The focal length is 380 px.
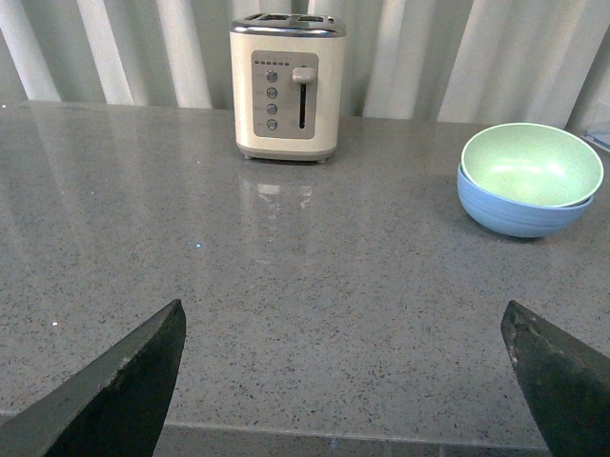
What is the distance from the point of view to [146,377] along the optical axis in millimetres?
79

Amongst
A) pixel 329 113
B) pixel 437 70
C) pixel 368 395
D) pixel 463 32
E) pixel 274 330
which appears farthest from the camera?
pixel 437 70

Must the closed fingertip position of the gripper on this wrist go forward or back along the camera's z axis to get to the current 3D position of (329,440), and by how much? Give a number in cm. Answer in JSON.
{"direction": "forward", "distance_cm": 11.9}

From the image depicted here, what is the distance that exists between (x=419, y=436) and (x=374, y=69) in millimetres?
679

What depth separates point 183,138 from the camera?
25.52 inches

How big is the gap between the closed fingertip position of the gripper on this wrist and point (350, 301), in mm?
221

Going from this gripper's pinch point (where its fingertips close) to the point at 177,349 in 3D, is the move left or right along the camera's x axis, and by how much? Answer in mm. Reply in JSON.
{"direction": "left", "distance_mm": 41}

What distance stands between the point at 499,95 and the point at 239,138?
1.790 ft

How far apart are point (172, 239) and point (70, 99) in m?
0.642

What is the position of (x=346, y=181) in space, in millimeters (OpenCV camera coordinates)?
(57, -72, 517)

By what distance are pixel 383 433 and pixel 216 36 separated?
0.746 meters

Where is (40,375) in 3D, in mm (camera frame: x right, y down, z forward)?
(-174, 93, 248)

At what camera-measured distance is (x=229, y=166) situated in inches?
21.61

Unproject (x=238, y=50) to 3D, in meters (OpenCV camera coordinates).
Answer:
(-0.082, -0.229, 0.472)

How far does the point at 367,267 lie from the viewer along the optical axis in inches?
14.15

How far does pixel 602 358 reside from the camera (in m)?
0.077

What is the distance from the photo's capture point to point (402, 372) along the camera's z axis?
0.260 metres

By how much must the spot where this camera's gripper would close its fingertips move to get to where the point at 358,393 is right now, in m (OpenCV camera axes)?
(0.026, 0.082, 0.144)

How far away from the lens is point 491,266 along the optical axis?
36.6cm

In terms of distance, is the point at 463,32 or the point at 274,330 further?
the point at 463,32

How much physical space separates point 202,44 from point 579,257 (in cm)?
71.5

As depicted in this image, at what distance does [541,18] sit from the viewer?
68.2 cm

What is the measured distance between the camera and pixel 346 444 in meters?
0.220

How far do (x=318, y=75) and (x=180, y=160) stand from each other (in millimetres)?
239

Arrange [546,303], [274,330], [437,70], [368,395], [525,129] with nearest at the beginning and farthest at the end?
[368,395] → [274,330] → [546,303] → [525,129] → [437,70]

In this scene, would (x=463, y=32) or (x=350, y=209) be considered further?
(x=463, y=32)

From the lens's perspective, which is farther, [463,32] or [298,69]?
[463,32]
